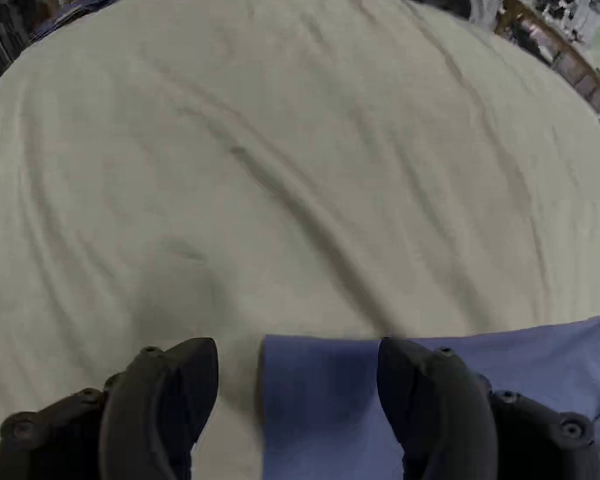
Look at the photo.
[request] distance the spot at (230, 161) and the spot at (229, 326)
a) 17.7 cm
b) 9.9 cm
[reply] b
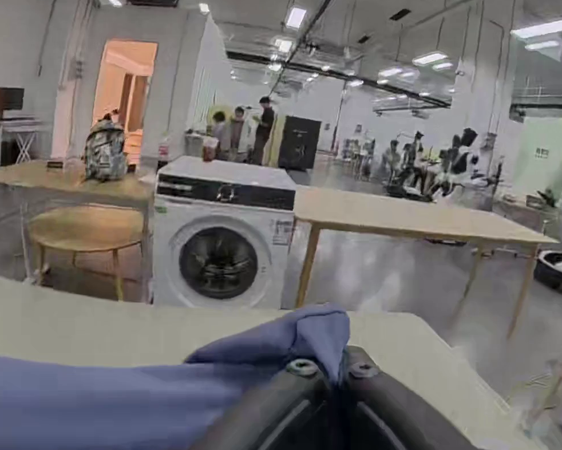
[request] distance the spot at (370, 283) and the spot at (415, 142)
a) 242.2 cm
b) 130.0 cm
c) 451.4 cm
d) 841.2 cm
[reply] c
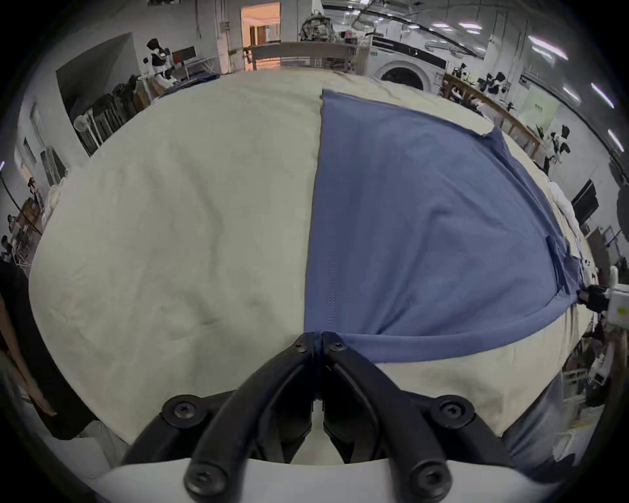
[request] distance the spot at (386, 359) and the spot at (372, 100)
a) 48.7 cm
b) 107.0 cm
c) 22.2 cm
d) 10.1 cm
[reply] a
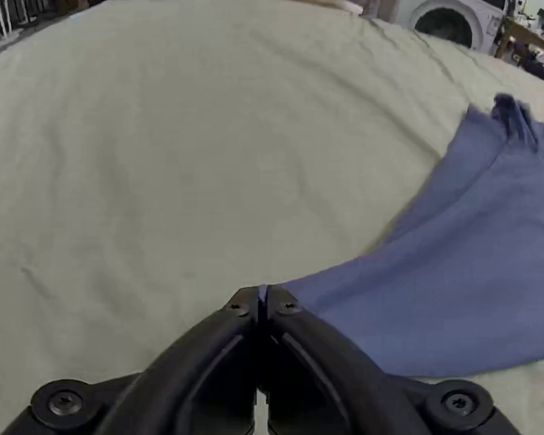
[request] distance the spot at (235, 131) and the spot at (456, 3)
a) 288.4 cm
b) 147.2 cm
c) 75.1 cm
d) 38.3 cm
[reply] b
